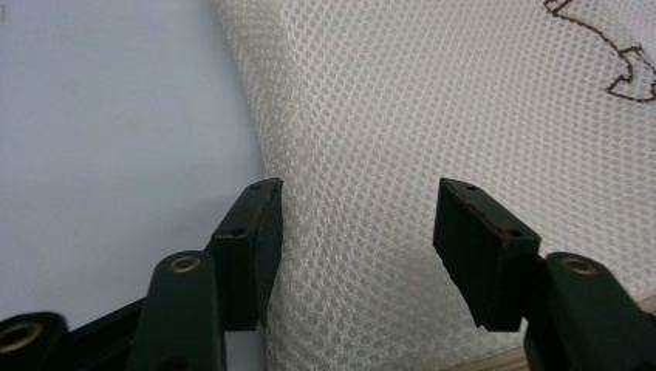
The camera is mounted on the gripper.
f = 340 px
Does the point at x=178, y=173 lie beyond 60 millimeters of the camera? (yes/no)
yes
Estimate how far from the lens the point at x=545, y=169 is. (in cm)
About 13.9 centimeters.
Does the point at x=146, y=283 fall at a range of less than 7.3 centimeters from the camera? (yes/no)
no
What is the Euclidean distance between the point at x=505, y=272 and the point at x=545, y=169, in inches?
I get 3.6 inches.
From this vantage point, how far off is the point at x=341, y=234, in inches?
Looks like 4.0 inches.
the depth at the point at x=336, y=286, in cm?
The point at x=336, y=286 sits about 9.3 centimeters away.
